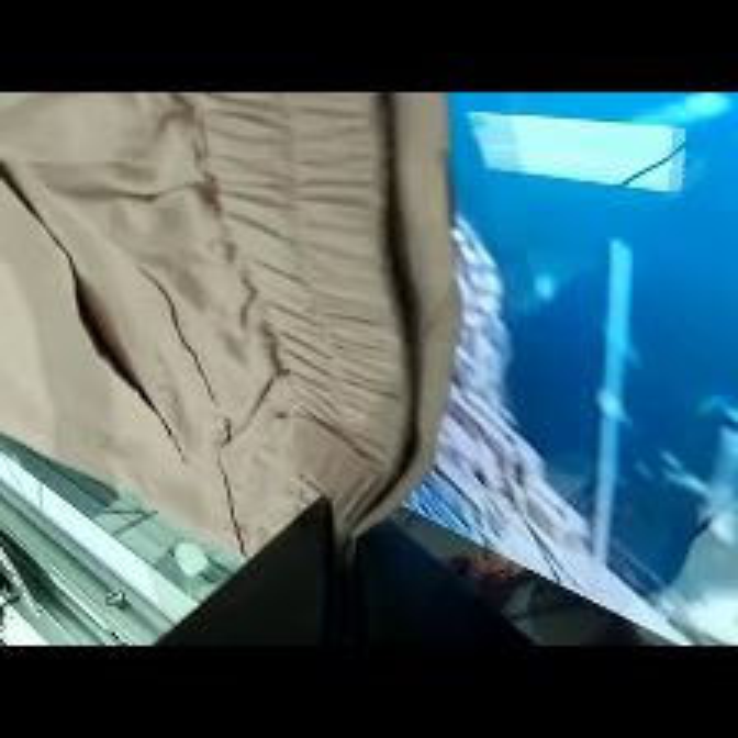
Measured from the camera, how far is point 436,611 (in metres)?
0.137

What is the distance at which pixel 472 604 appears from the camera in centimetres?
14.2
